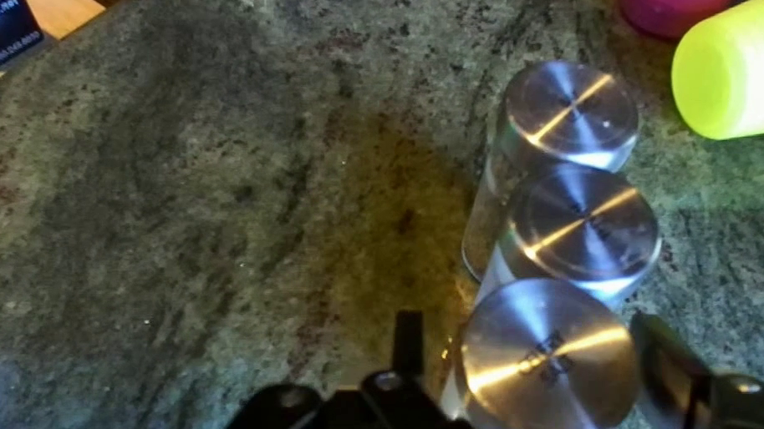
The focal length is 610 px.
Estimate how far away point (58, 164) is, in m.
0.273
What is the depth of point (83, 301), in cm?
24.2
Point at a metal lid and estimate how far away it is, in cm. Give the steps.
Position in the image: (547, 365)
Endpoints: (454, 371), (635, 359)
Apparent size = sqrt((635 - 454)^2 + (371 - 359)^2) = 181 px
Actual size: about 4.3 cm
Depth = focal length * actual size / apparent size = 610 * 4.3 / 181 = 14.5 cm
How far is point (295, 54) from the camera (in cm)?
32.2
